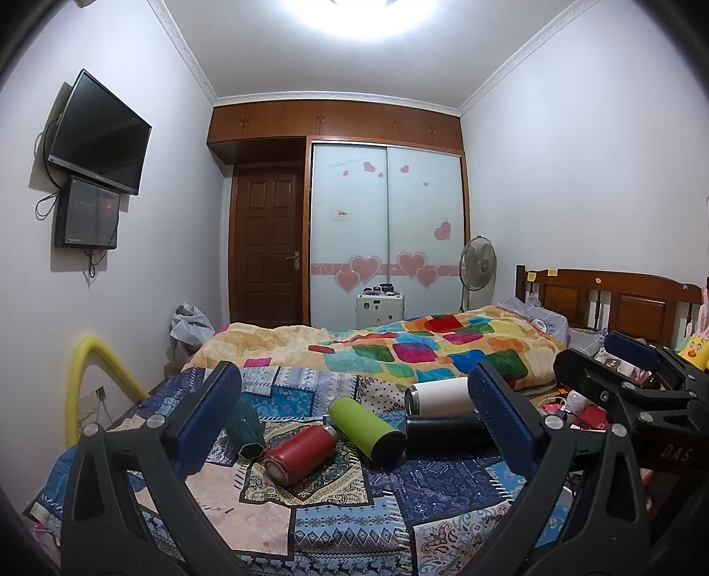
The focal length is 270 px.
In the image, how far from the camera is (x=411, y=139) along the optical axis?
2335 millimetres

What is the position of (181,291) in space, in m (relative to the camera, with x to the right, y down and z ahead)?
(-1.386, 0.047, 1.855)

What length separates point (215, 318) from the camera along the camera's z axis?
102.75 inches

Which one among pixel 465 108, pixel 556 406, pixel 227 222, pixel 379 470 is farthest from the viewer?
pixel 227 222

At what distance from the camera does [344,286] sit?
2394 millimetres

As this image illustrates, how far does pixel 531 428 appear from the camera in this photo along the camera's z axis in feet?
0.219

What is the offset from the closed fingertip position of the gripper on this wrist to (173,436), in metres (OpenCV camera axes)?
(-0.057, 0.012, -0.069)

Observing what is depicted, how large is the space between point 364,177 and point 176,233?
5.498ft

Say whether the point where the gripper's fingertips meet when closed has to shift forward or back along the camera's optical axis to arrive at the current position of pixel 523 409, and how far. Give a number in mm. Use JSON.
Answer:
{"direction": "back", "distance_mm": 53}

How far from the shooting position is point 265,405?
651 millimetres

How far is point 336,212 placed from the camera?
2344mm

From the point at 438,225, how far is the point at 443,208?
18.3 centimetres

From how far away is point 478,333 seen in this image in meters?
1.146

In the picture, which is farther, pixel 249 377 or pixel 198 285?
pixel 198 285

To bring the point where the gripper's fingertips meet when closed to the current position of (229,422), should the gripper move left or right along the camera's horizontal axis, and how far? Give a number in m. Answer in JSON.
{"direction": "left", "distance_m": 0.207}

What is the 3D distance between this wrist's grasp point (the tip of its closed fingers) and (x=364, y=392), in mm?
656

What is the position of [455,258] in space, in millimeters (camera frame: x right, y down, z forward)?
(951, -253, 2478)

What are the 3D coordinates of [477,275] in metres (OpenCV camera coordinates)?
(0.945, -0.075, 1.961)

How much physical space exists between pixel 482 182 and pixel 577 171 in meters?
1.129

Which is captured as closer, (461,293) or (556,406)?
(556,406)

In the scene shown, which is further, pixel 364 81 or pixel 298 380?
pixel 364 81

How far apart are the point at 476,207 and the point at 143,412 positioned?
2.700 m

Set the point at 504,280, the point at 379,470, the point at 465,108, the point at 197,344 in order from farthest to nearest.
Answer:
the point at 465,108 > the point at 504,280 > the point at 197,344 > the point at 379,470

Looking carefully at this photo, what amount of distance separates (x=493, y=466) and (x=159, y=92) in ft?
7.643

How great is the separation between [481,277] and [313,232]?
146.1cm

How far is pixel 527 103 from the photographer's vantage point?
52.42 inches

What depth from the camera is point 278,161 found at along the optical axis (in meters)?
2.757
